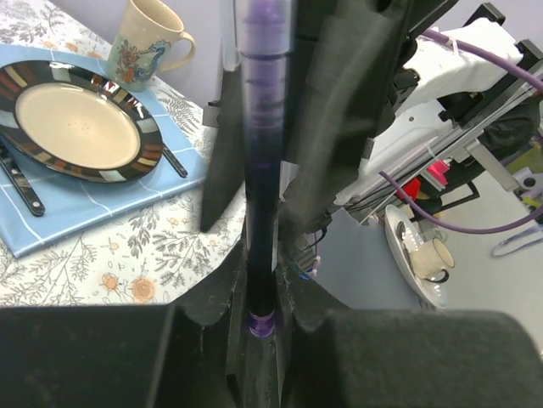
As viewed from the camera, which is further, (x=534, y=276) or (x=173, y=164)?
(x=534, y=276)

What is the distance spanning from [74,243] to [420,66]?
1.313 ft

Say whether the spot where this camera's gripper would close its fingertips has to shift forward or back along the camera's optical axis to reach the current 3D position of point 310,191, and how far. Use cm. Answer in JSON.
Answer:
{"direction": "back", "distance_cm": 7.3}

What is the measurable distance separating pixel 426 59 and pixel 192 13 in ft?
1.682

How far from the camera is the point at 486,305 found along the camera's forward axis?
2.136 meters

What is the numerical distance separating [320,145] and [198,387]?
5.6 cm

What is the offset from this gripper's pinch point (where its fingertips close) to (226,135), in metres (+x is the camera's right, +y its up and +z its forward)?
(-0.008, 0.036, -0.066)

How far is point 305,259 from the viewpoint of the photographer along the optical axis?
630 mm

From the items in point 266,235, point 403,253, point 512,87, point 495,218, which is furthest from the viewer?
point 495,218

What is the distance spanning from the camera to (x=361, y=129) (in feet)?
0.432

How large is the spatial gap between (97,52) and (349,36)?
2.141 ft

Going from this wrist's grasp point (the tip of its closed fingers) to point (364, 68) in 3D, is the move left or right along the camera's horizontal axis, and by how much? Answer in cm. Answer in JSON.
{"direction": "right", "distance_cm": 3.0}

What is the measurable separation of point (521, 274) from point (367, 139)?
8.426 feet

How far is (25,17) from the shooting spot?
54.2cm

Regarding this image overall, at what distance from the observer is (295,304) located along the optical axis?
77mm

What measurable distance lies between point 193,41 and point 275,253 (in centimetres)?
59.2

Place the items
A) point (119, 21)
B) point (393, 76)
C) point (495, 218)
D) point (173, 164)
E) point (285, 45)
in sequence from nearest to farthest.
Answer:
point (285, 45) → point (393, 76) → point (173, 164) → point (119, 21) → point (495, 218)

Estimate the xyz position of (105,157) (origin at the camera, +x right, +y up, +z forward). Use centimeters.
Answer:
(-22.2, 6.9, 46.2)

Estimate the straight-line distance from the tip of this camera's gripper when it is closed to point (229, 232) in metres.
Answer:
0.403

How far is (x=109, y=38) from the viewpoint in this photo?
2.181ft

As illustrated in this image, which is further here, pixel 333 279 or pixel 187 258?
pixel 333 279

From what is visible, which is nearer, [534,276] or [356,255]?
[356,255]

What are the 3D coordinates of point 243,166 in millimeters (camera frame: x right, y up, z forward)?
(-6, 11, 88)

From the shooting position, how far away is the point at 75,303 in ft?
1.122

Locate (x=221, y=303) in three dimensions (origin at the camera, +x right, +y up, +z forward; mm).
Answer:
(-10, -22, 77)

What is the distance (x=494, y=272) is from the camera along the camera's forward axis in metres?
2.235

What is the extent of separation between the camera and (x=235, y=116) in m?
0.085
